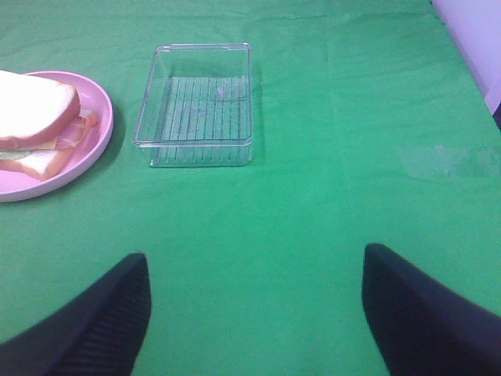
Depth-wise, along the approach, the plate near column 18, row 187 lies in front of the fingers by 12.0 in.
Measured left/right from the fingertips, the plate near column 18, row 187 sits 9.8 in left.
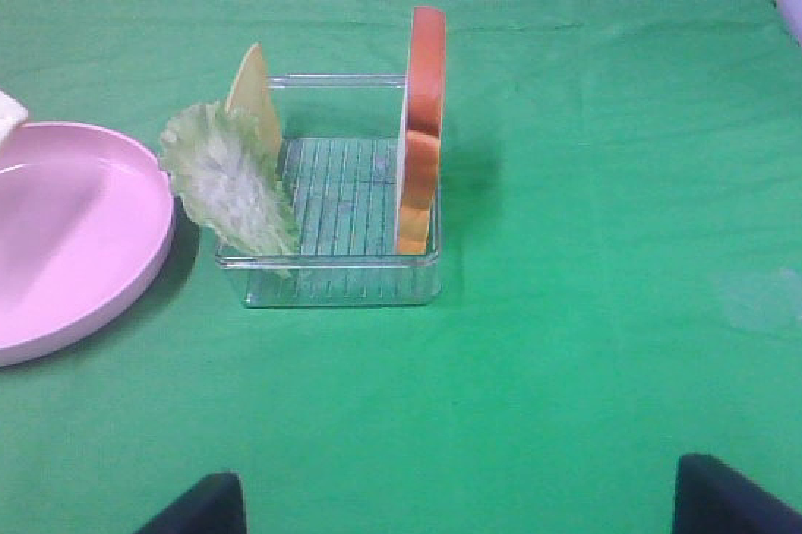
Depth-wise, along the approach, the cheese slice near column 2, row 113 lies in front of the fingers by 13.4 in.
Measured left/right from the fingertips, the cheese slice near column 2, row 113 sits 9.7 in left.
